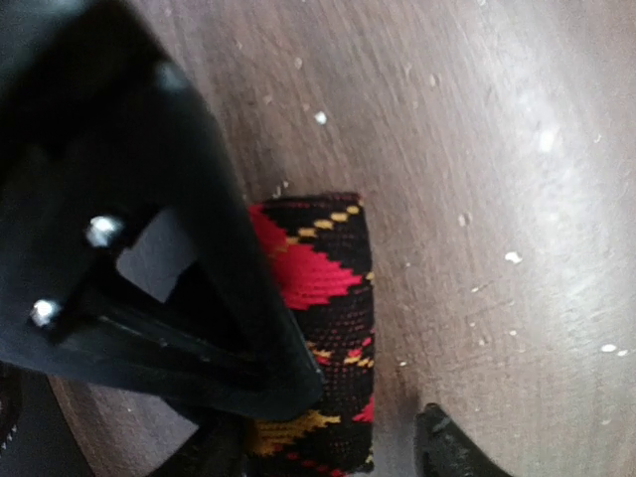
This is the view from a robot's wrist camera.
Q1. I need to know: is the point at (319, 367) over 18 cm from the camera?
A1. No.

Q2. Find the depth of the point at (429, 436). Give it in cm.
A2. 7.4 cm.

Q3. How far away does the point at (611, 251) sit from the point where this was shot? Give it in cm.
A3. 8.0 cm.

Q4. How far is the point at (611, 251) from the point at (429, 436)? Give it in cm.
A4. 8.0 cm.

